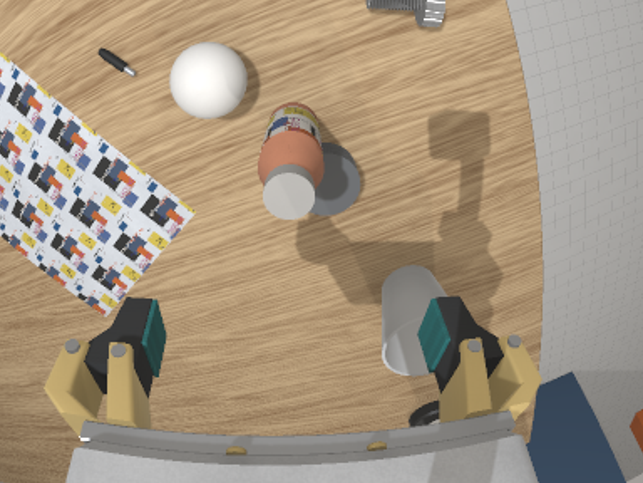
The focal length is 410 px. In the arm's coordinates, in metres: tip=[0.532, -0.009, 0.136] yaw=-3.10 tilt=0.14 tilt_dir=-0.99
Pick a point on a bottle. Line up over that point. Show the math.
Bottle: pixel (290, 161)
Going straight down, the gripper lands at: (299, 182)
Error right in the image: about -0.006 m
Error up in the image: about 0.005 m
Image right, in the arm's axes = (cos(yaw), sin(yaw)) = (cos(-3.10), sin(-3.10)) = (-0.999, -0.042)
Image up, in the arm's axes = (-sin(yaw), cos(yaw)) = (0.042, -0.999)
Move = error right * image right + error up * image up = -0.006 * (-0.999, -0.042) + 0.005 * (0.042, -0.999) = (0.006, -0.005) m
New position = tip + move = (0.532, -0.009) + (0.006, -0.005) = (0.538, -0.014) m
Length of the move = sqrt(0.006^2 + (-0.005)^2) = 0.008 m
Lined up before moving (within 0.02 m)? 0.008 < 0.02, so yes
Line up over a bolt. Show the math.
Bolt: pixel (421, 2)
Going straight down, the gripper lands at: (299, 182)
Error right in the image: about 0.088 m
Error up in the image: about 0.105 m
Image right, in the arm's axes = (cos(yaw), sin(yaw)) = (cos(-3.10), sin(-3.10)) = (-0.999, -0.042)
Image up, in the arm's axes = (-sin(yaw), cos(yaw)) = (0.042, -0.999)
Move = error right * image right + error up * image up = 0.088 * (-0.999, -0.042) + 0.105 * (0.042, -0.999) = (-0.084, -0.109) m
New position = tip + move = (0.532, -0.009) + (-0.084, -0.109) = (0.448, -0.118) m
Length of the move = sqrt((-0.084)^2 + (-0.109)^2) = 0.138 m
Lined up before moving (within 0.02 m)? 0.138 >= 0.02, so no
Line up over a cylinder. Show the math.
Cylinder: pixel (335, 181)
Going straight down, the gripper lands at: (299, 182)
Error right in the image: about 0.032 m
Error up in the image: about -0.047 m
Image right, in the arm's axes = (cos(yaw), sin(yaw)) = (cos(-3.10), sin(-3.10)) = (-0.999, -0.042)
Image up, in the arm's axes = (-sin(yaw), cos(yaw)) = (0.042, -0.999)
Move = error right * image right + error up * image up = 0.032 * (-0.999, -0.042) + (-0.047) * (0.042, -0.999) = (-0.034, 0.046) m
New position = tip + move = (0.532, -0.009) + (-0.034, 0.046) = (0.498, 0.037) m
Length of the move = sqrt((-0.034)^2 + 0.046^2) = 0.057 m
Lined up before moving (within 0.02 m)? 0.057 >= 0.02, so no
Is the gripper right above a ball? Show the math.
Ball: pixel (208, 79)
Going straight down, the gripper lands at: (299, 182)
Error right in the image: about -0.066 m
Error up in the image: about 0.043 m
Image right, in the arm's axes = (cos(yaw), sin(yaw)) = (cos(-3.10), sin(-3.10)) = (-0.999, -0.042)
Image up, in the arm's axes = (-sin(yaw), cos(yaw)) = (0.042, -0.999)
Move = error right * image right + error up * image up = -0.066 * (-0.999, -0.042) + 0.043 * (0.042, -0.999) = (0.068, -0.040) m
New position = tip + move = (0.532, -0.009) + (0.068, -0.040) = (0.600, -0.049) m
Length of the move = sqrt(0.068^2 + (-0.040)^2) = 0.079 m
Lined up (within 0.02 m)? 0.079 >= 0.02, so no
